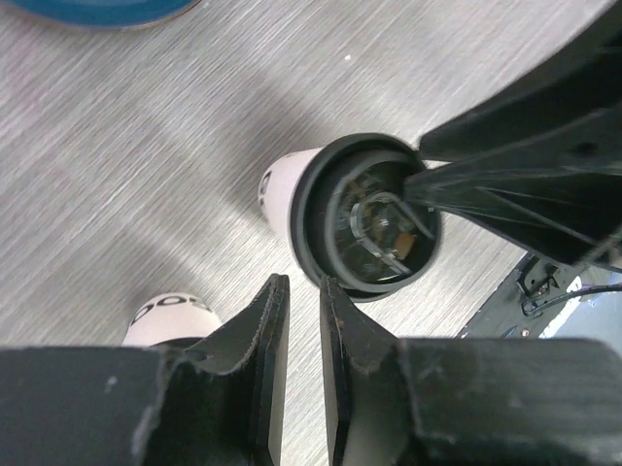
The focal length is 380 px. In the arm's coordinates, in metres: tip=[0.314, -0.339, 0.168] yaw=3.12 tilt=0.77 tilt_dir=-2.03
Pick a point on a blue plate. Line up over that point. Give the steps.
Blue plate: at (79, 14)
Spot straight below the gripper: (228, 223)
Gap right in the image ≈ -0.082 m
Gap up in the image ≈ 0.123 m
Image right, in the arm's axes = (cos(yaw), sin(yaw)) = (cos(3.12), sin(3.12)) = (-1.000, 0.022)
Image up, in the arm's axes = (-sin(yaw), cos(yaw)) = (-0.022, -1.000)
Move = gap right * image right + gap up * image up = -0.082 * (-1.000, 0.022) + 0.123 * (-0.022, -1.000) = (0.079, -0.125) m
New position = tip + move = (0.314, -0.339) + (0.079, -0.125) = (0.393, -0.464) m
Distance to move = sqrt(0.079^2 + (-0.125)^2) = 0.148 m
Lined up to begin with (within 0.02 m)? 0.148 >= 0.02, so no
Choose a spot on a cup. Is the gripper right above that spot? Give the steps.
Cup: at (173, 317)
Spot straight below the gripper: (228, 223)
Gap right in the image ≈ -0.046 m
Gap up in the image ≈ -0.046 m
Image right, in the arm's axes = (cos(yaw), sin(yaw)) = (cos(3.12), sin(3.12)) = (-1.000, 0.022)
Image up, in the arm's axes = (-sin(yaw), cos(yaw)) = (-0.022, -1.000)
Move = gap right * image right + gap up * image up = -0.046 * (-1.000, 0.022) + (-0.046) * (-0.022, -1.000) = (0.047, 0.045) m
New position = tip + move = (0.314, -0.339) + (0.047, 0.045) = (0.361, -0.294) m
Distance to move = sqrt(0.047^2 + 0.045^2) = 0.065 m
Lined up (within 0.02 m)? 0.065 >= 0.02, so no
